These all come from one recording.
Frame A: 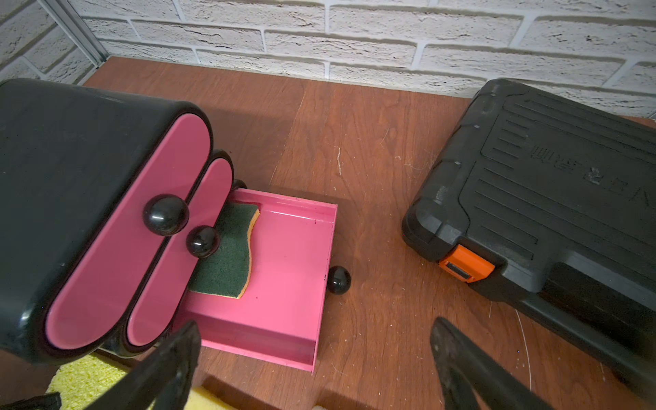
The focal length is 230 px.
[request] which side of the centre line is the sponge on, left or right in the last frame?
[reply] Left.
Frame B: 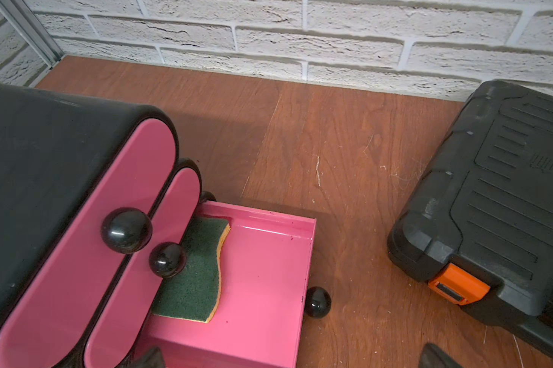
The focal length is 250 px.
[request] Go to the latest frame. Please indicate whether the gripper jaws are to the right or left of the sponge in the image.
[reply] Right.
